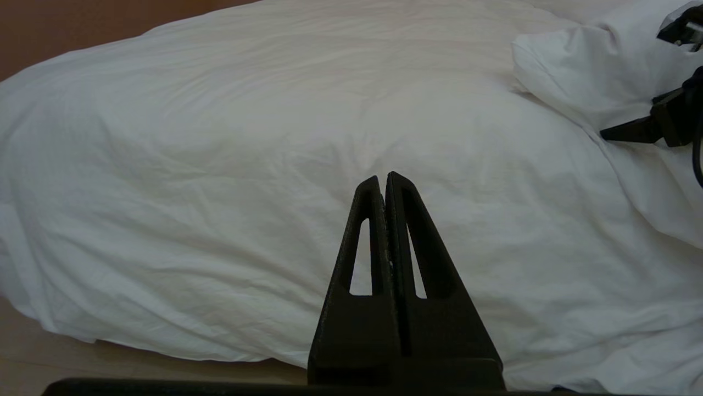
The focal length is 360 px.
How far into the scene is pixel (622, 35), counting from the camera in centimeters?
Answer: 45.0cm
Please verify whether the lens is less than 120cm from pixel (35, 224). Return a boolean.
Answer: true
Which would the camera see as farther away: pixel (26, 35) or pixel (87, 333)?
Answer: pixel (26, 35)
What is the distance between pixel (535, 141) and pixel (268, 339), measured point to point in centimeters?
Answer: 47.4cm
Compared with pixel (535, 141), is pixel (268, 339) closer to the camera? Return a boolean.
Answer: false
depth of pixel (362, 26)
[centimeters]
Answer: 97.1cm
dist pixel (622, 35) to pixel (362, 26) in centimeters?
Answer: 66.6cm
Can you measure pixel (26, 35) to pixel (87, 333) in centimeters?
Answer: 142.5cm
